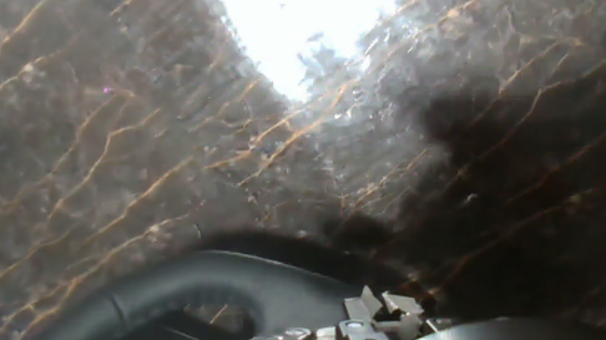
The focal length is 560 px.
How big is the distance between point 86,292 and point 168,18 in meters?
0.221

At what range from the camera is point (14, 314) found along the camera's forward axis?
448 millimetres

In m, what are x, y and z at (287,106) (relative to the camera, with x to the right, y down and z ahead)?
(-0.011, -0.044, 0.390)

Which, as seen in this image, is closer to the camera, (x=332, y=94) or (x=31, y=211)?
(x=332, y=94)

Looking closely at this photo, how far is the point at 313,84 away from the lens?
38.5cm

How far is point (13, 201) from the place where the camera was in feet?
1.402

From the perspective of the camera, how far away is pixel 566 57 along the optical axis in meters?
0.365

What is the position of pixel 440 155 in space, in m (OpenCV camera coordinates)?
(0.093, -0.010, 0.386)

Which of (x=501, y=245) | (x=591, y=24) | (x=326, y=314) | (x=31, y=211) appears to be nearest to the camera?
(x=326, y=314)

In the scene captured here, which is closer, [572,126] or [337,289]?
[337,289]

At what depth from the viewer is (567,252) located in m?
0.390

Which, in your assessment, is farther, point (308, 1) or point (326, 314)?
point (308, 1)

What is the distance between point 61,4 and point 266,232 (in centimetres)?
21.5

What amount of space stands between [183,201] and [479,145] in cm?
21.1

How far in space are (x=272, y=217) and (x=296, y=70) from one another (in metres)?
0.106

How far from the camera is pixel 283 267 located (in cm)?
32.3

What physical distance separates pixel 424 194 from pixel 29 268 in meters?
0.310

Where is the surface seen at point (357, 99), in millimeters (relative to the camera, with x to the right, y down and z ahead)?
(37, -48, 384)

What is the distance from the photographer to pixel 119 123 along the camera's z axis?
0.406 m

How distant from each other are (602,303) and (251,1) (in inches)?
12.41

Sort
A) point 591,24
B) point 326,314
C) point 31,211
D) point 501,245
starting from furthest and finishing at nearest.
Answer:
point 31,211, point 501,245, point 591,24, point 326,314

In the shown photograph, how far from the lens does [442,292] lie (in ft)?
1.331

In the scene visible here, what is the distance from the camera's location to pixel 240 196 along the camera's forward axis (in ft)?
1.336
